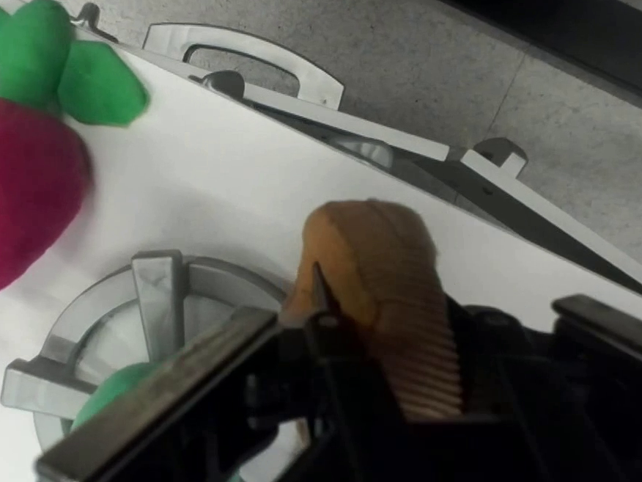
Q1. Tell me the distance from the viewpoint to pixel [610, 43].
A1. 63.5 cm

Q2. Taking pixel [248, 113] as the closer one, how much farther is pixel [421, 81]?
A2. 45.9 cm

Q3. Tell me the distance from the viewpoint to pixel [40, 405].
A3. 21.0 cm

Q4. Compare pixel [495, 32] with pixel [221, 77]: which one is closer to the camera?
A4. Pixel [221, 77]

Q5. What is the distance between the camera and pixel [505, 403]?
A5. 9.5 cm

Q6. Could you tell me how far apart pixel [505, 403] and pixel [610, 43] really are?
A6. 66.3 cm

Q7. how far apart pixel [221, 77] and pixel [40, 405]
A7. 16.7 cm

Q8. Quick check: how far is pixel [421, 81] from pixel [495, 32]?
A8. 10.2 cm

